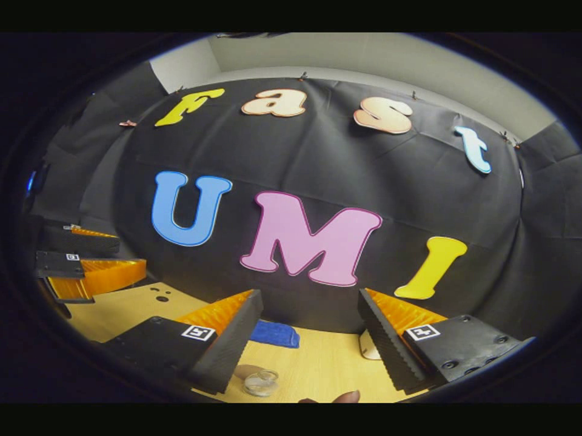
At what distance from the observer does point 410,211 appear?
469mm

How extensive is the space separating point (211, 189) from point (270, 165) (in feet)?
0.700

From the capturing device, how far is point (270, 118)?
0.516m

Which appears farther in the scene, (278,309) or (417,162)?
(278,309)

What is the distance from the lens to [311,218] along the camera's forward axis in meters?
0.533

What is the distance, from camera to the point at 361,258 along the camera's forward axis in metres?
0.521

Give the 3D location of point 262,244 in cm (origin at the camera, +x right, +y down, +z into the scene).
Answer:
(-8.6, 8.9, 55.1)

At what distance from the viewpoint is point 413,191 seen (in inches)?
18.06

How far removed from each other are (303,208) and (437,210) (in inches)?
17.06

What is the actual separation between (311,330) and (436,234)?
0.676m

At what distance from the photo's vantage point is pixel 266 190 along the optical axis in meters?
0.539

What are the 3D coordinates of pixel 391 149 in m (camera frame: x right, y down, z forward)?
(0.301, -0.252, 0.465)

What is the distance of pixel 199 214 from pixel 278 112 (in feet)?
1.562

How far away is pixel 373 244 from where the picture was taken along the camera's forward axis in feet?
1.671

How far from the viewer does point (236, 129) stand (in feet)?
1.771
